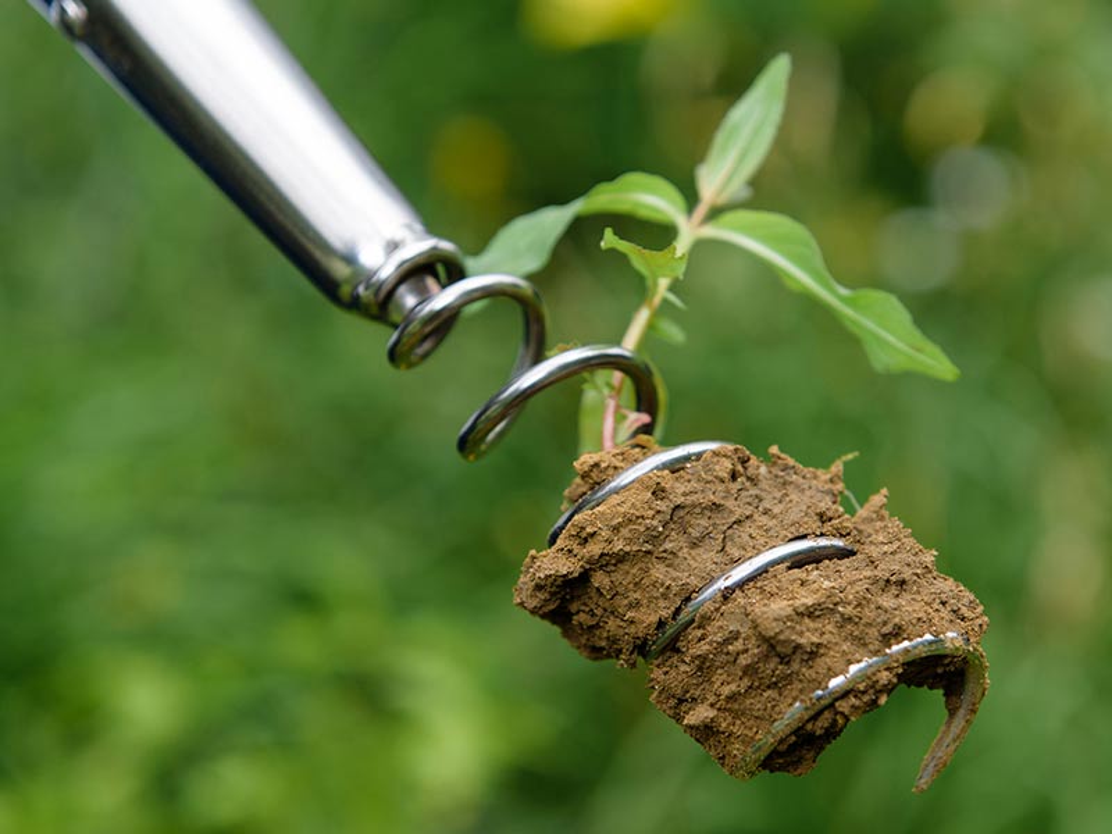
Q1. The spiral metal coil is how far from the camera?
A1. 322 mm

Q2. How much distance separates the camera from the green leaf near 819,285?
A2. 323 mm

Q3. What's the range from the camera to the plant stem near 647,320?
A3. 317 mm

Q4. how far away is the green leaf near 819,285 from the spiral metal coil near 526,364
A4. 49 mm

